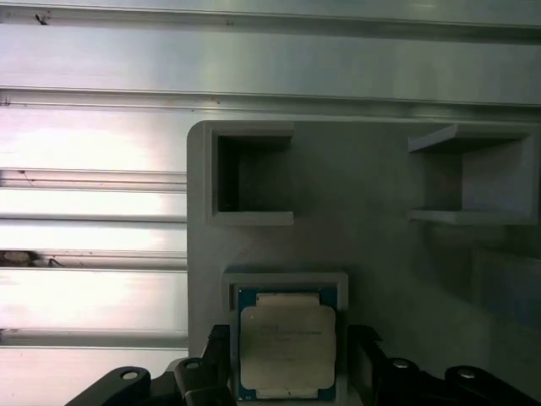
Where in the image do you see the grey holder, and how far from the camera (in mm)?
(380, 245), 163 mm

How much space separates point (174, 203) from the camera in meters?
0.166

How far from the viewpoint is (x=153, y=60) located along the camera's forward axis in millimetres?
164

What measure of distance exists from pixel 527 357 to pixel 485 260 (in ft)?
0.193

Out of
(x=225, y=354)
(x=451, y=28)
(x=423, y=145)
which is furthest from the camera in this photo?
(x=451, y=28)

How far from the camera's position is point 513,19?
0.168 m

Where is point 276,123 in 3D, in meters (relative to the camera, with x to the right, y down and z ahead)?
(0.003, -0.031, 0.124)

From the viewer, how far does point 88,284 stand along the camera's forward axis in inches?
6.57

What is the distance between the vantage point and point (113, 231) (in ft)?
0.547

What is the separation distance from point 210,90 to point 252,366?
0.131 metres

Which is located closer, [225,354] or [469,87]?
[225,354]

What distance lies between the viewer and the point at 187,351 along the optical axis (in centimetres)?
16.8

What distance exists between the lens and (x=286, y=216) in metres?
0.123

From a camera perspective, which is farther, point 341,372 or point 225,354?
point 341,372

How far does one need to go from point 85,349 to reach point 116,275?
0.041 m

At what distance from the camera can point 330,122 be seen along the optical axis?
0.160 meters

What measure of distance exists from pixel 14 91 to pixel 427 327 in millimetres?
236

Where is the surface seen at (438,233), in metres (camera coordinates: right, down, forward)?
(0.083, 0.012, 0.164)

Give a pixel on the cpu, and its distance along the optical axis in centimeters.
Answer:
(287,342), 14.9 centimeters
